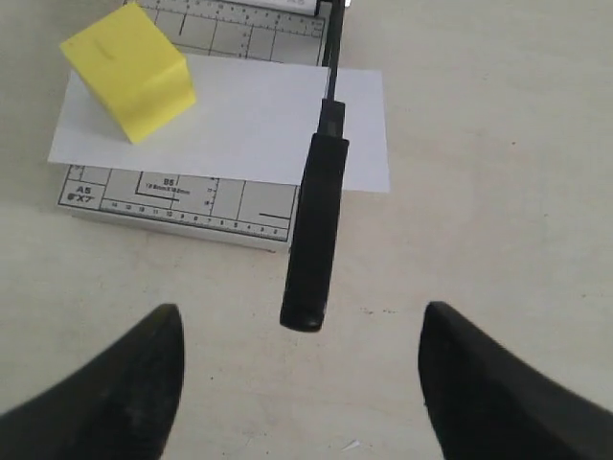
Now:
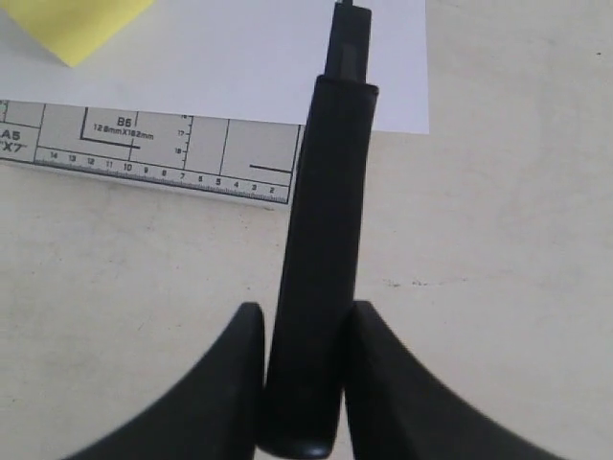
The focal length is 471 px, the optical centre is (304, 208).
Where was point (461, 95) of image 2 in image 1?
[414, 170]
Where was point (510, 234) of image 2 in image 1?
[458, 273]
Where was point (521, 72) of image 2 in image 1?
[457, 155]
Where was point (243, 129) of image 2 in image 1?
[255, 188]
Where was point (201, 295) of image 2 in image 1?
[216, 319]
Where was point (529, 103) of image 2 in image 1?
[464, 177]
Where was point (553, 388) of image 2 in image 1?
hidden
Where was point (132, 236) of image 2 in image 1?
[164, 271]
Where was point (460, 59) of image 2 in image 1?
[412, 146]
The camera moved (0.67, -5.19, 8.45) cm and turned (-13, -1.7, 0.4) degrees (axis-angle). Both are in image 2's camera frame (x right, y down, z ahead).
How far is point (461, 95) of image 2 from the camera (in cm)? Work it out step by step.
In image 1: (414, 170)
Lens distortion: small
With the camera's turn undone = (414, 170) rotated by (13, 1.7, -0.4) degrees = (434, 57)
Shift in y = 57 - 95 = -38 px
Pixels from centre = 57 - 208 = -151 px
Depth = (focal length × move down - pixels from centre × move ahead) / shift = (471 × (-5.19) - (-151) × 8.45) / (-38) = (-2444.49 - (-1275.95)) / (-38) = -1168.54 / (-38) = 30.8 cm
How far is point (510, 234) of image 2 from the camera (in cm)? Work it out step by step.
In image 1: (458, 273)
Lens distortion: small
With the camera's turn undone = (458, 273) rotated by (13, 1.7, -0.4) degrees = (473, 165)
Shift in y = 165 - 234 = -69 px
Pixels from centre = 165 - 208 = -43 px
Depth = (focal length × move down - pixels from centre × move ahead) / shift = (471 × (-5.19) - (-43) × 8.45) / (-69) = (-2444.49 - (-363.35)) / (-69) = -2081.14 / (-69) = 30.2 cm
